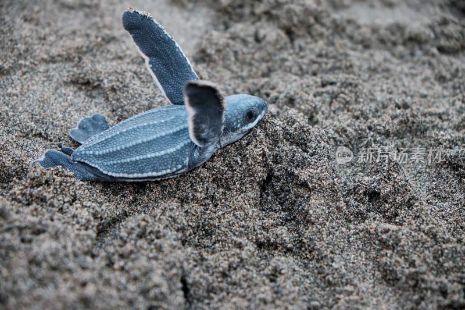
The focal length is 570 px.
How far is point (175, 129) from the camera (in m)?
0.229
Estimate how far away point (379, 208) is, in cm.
23.2
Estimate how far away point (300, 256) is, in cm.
21.9
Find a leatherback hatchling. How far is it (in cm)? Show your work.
Location: (161, 125)
Opposite edges: (32, 163), (250, 95)
Size in the image = sqrt((250 - 32)**2 + (163 - 95)**2) = 228 px
Real size ~ 9.2 cm
Distance from the camera = focal length * real size / size in the image = 570 * 9.2 / 228 = 23.0 cm
